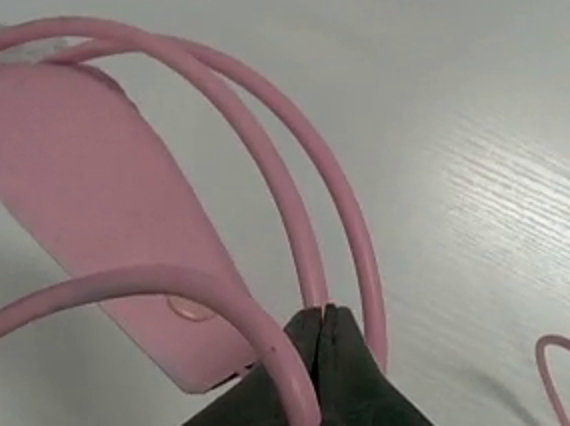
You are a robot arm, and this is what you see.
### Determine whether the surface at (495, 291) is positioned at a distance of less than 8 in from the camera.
Nope

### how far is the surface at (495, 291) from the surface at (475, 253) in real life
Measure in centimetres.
~2.1 cm

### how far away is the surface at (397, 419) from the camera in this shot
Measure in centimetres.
~9.0 cm

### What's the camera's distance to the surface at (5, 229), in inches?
~15.7 in

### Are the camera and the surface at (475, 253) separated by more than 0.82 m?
Nope

